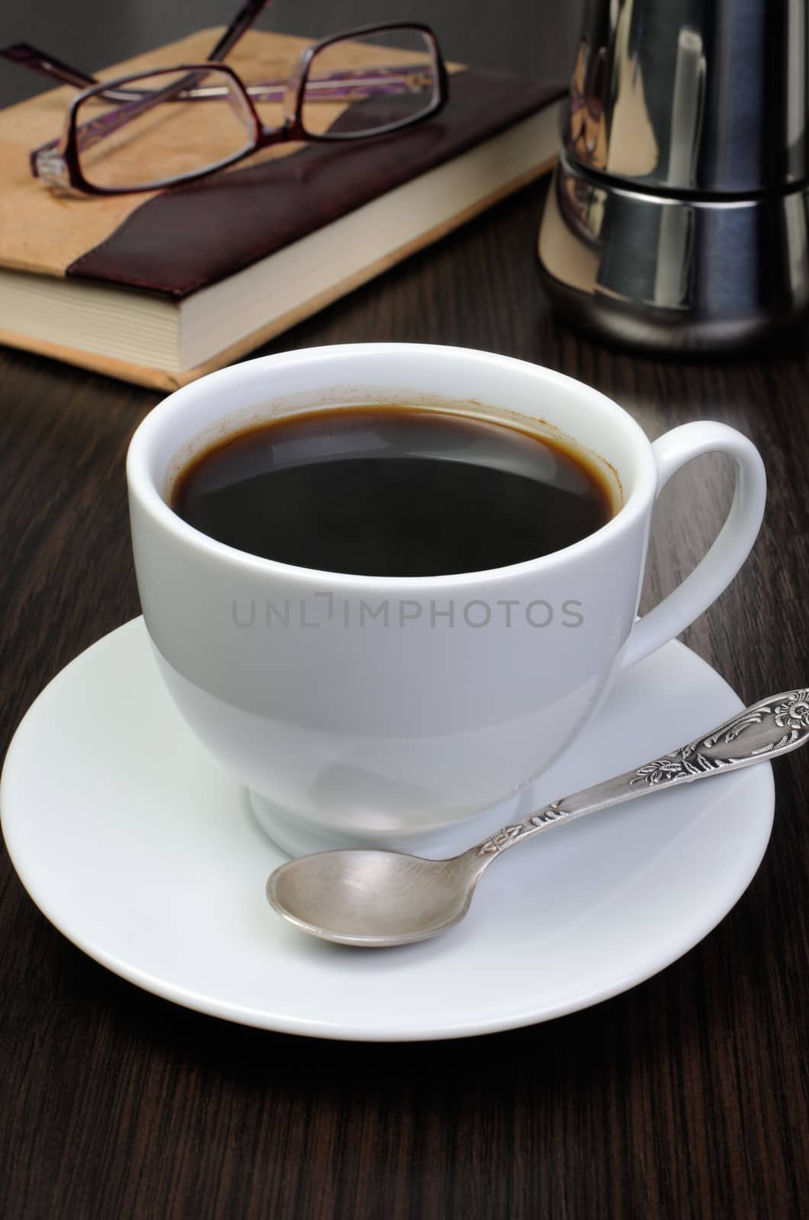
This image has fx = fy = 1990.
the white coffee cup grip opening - 3.2 in.
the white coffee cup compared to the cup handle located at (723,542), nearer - The white coffee cup.
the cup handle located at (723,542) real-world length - 1.9 in.
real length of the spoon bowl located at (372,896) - 1.4 in.
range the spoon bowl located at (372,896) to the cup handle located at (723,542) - 3.9 in.
